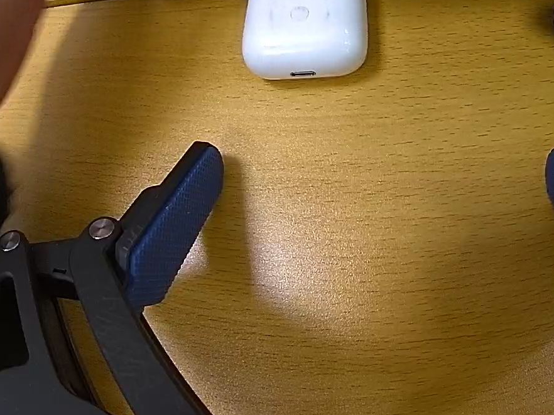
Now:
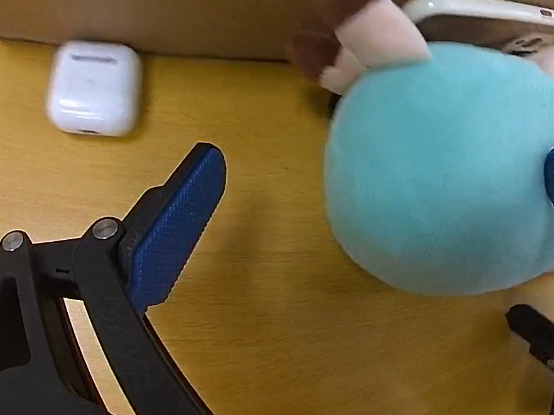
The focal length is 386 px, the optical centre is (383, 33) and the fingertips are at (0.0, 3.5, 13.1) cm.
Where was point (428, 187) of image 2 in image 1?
out of view
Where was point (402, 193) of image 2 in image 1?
out of view
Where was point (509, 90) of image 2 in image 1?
out of view
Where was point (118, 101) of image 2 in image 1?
[342, 30]
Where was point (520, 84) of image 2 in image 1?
out of view
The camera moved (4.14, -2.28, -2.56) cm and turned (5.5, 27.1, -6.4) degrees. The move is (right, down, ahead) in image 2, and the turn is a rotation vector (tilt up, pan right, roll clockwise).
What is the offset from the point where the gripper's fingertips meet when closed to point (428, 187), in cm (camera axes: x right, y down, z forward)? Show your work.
In image 1: out of view, so can't triangulate
Depth by eye ≈ 10.9 cm
Right of the camera ≈ 1.4 cm
Down from the camera ≈ 4.6 cm
From the fingertips = (right, down, depth) - fingertips = (1.4, 4.6, 10.9) - (0.0, 3.5, 13.1) = (1.4, 1.1, -2.2) cm
Would the fingertips close on that exact spot? yes
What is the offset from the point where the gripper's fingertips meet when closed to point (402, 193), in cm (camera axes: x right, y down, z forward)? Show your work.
In image 1: out of view, so can't triangulate
Depth by eye ≈ 11.2 cm
Right of the camera ≈ 0.6 cm
Down from the camera ≈ 4.9 cm
From the fingertips = (right, down, depth) - fingertips = (0.6, 4.9, 11.2) - (0.0, 3.5, 13.1) = (0.6, 1.4, -1.9) cm
Would the fingertips close on that exact spot? yes
